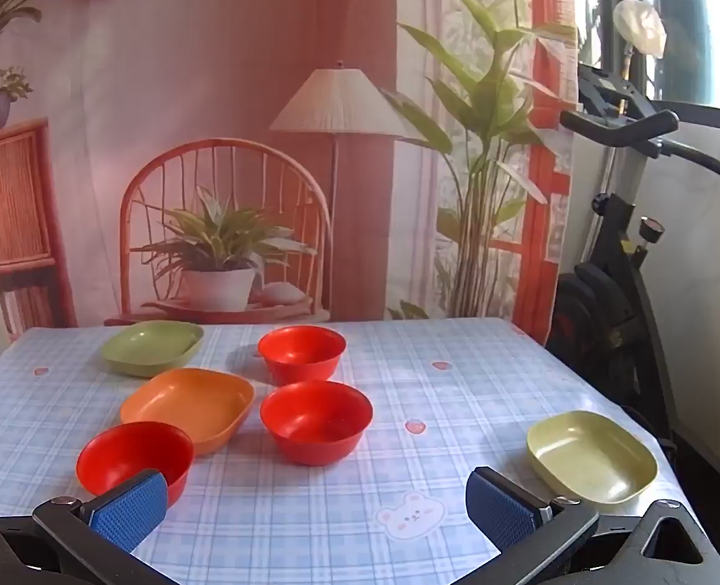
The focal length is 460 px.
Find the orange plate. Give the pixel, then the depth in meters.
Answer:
(190, 405), 0.529 meters

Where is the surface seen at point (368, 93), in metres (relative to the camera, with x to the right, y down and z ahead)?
(0.021, -0.363, 0.785)

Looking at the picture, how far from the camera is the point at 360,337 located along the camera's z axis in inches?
29.32

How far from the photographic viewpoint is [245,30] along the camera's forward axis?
2.338ft

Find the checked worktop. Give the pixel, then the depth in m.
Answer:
(437, 401), 0.575 m

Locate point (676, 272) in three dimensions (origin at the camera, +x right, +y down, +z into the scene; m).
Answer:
(0.831, -0.085, 1.005)

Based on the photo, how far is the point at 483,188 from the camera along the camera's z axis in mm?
881

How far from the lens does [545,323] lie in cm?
99.5

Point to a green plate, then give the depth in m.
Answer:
[153,346], 0.674 m

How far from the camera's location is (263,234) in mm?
855

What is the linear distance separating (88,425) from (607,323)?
0.99 meters

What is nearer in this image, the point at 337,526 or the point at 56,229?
the point at 337,526

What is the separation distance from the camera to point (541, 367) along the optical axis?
67.6 centimetres

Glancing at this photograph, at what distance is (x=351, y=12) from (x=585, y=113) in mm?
513

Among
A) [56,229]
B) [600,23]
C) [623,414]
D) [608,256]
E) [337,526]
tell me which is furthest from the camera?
[600,23]

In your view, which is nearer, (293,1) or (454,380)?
(454,380)

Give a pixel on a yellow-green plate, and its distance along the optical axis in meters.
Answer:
[592,457], 0.459 meters

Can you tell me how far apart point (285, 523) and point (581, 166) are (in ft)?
4.18

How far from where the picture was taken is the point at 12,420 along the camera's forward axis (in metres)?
0.47

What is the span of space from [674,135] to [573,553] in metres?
1.14

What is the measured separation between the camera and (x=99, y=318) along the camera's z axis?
853 mm
